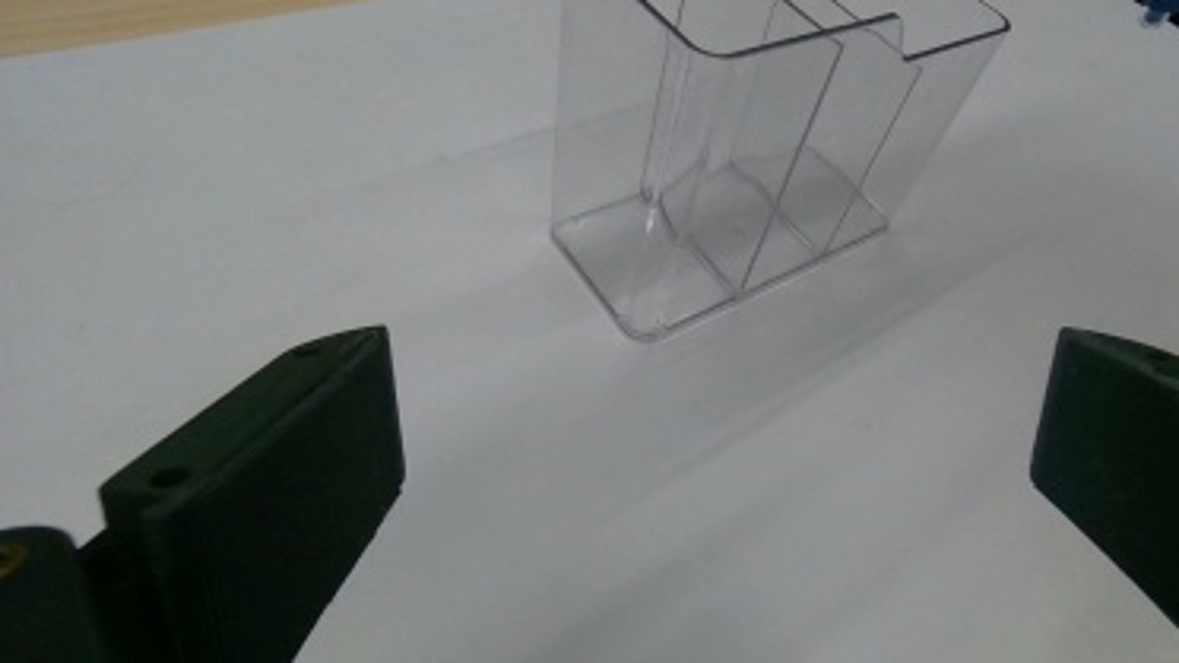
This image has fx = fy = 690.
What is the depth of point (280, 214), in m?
0.228
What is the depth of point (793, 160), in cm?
19.1
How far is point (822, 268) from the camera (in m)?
0.258
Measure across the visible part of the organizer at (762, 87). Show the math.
True span ≈ 12.7 cm
Edges: (556, 153), (927, 153)
Span in the image = 927 - 556 = 371 px
